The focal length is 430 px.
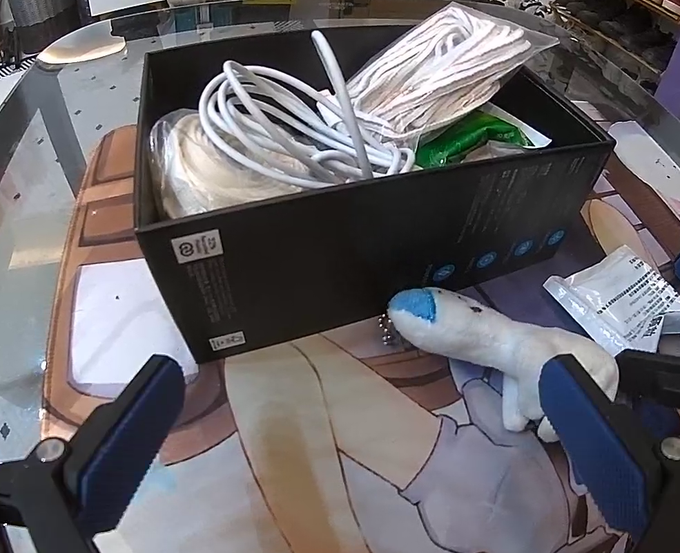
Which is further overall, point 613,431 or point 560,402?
point 560,402

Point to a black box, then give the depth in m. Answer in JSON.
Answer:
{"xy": [366, 224], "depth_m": 0.122}

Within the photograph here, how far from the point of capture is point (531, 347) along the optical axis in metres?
0.133

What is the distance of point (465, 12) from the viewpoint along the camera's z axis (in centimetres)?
17.4

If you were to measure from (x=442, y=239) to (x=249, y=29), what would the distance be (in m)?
0.364

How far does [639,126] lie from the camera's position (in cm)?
29.9

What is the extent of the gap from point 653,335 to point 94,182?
0.966 ft

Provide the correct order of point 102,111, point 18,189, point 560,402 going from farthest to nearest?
1. point 102,111
2. point 18,189
3. point 560,402

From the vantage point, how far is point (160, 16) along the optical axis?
0.401 meters

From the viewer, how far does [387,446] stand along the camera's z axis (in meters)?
0.139

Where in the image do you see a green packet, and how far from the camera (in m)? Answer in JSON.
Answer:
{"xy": [462, 137], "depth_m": 0.170}

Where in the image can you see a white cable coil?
(282, 128)

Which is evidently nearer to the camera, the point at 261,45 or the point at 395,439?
the point at 395,439

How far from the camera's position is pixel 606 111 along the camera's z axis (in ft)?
1.008

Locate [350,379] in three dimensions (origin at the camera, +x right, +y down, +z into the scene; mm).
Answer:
(4, 38, 154)

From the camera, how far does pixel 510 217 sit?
0.150 metres

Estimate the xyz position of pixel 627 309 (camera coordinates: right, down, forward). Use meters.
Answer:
(0.129, 0.018, 0.160)

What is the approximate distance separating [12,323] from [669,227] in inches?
15.01

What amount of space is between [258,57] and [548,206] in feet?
0.476

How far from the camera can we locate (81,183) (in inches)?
8.24
